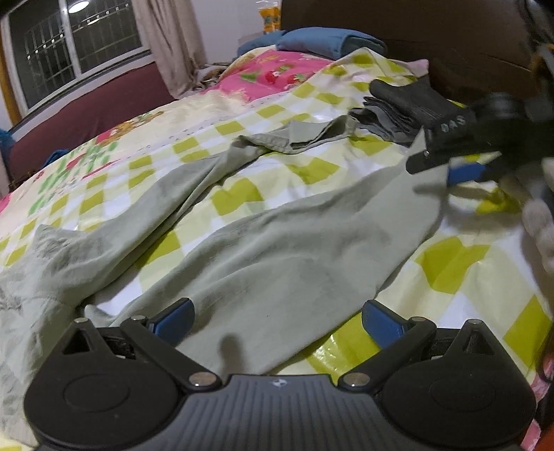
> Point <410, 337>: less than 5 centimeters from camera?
No.
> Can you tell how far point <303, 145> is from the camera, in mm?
399 millimeters or so.
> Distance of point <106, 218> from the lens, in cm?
It's 34.2 centimeters away.
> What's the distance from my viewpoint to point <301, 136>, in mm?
Around 406 millimeters.
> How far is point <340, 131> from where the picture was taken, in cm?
It's roughly 37.6 centimeters from the lens.
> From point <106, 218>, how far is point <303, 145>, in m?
Close to 0.329 meters.
